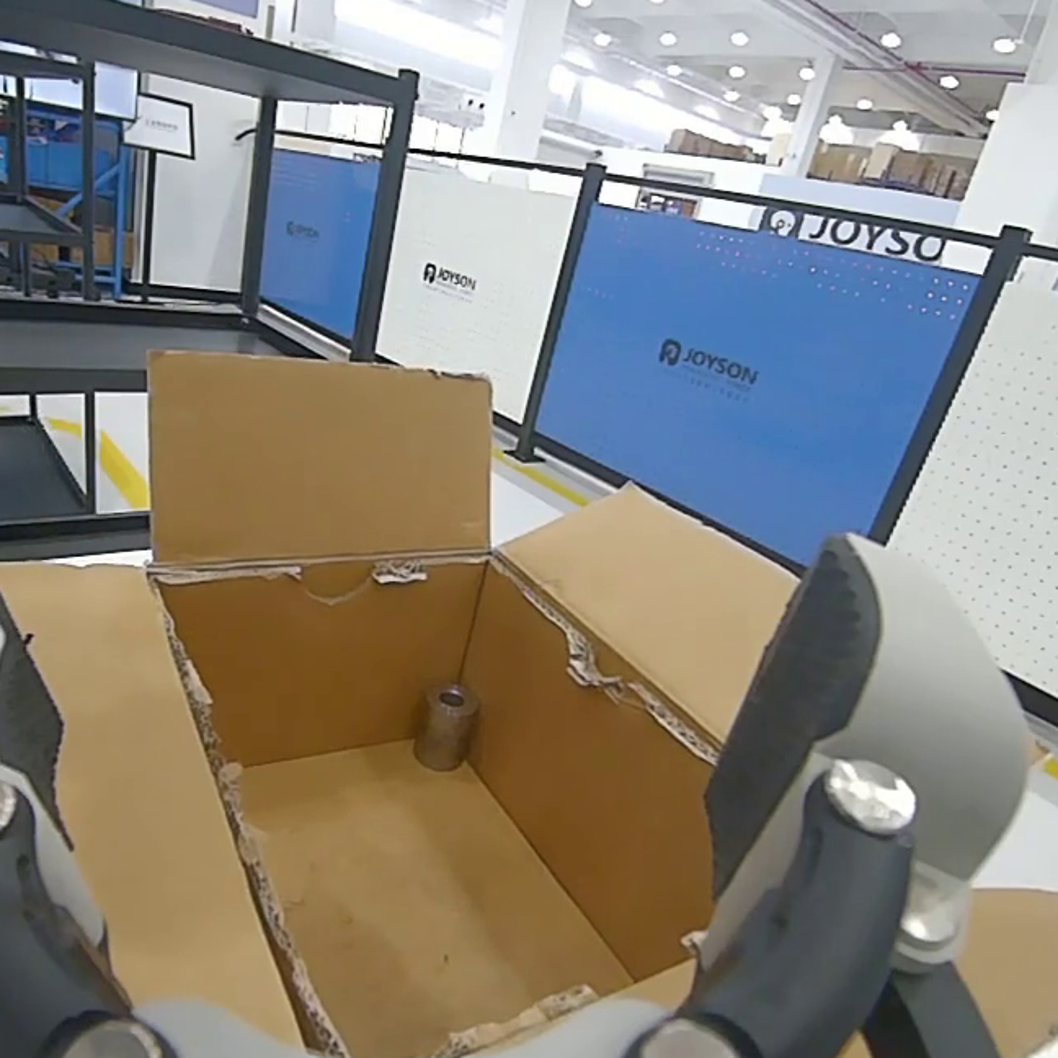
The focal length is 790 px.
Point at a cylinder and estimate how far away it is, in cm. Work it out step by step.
Pixel: (449, 729)
Edge pixels: (438, 770), (457, 684)
Apparent span = sqrt((457 - 438)**2 + (770 - 684)**2) = 88 px
Physical span ~ 6.1 cm
Depth = focal length * physical span / apparent span = 790 * 6.1 / 88 = 54.8 cm
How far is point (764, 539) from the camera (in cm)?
260.4
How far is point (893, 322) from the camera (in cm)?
220.7
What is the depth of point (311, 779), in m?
0.528
